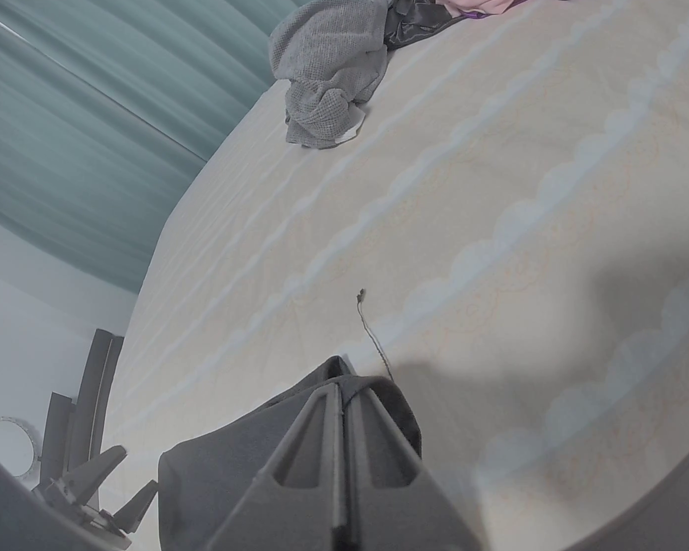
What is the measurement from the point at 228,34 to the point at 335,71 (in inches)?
50.58

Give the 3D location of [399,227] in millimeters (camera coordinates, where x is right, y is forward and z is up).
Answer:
(33, 153, 29)

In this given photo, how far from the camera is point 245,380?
195 millimetres

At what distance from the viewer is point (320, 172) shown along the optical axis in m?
0.245

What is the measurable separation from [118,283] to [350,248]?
2734 millimetres

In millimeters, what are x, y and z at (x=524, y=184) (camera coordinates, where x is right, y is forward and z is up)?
(91, 109, 44)

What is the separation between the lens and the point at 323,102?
0.211 metres

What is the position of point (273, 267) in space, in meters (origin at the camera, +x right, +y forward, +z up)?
(-0.064, 0.230, 0.007)

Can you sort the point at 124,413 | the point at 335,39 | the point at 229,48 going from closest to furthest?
the point at 335,39 < the point at 124,413 < the point at 229,48

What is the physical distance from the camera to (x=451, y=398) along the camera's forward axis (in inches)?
3.92

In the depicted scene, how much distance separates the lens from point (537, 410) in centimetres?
7.7

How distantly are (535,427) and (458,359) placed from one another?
0.135ft

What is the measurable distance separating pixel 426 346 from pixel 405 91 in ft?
0.757

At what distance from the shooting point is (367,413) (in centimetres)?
7.4

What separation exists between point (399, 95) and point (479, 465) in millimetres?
279

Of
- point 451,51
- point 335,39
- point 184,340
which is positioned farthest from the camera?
point 184,340

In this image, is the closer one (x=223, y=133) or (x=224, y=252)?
(x=224, y=252)

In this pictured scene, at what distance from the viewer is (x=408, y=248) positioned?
14.3 cm

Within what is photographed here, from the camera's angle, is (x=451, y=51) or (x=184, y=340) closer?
(x=451, y=51)

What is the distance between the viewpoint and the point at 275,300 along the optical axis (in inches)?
8.23

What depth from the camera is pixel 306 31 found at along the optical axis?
0.221 metres

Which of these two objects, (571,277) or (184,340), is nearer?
(571,277)

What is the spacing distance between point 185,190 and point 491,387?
73.52 inches
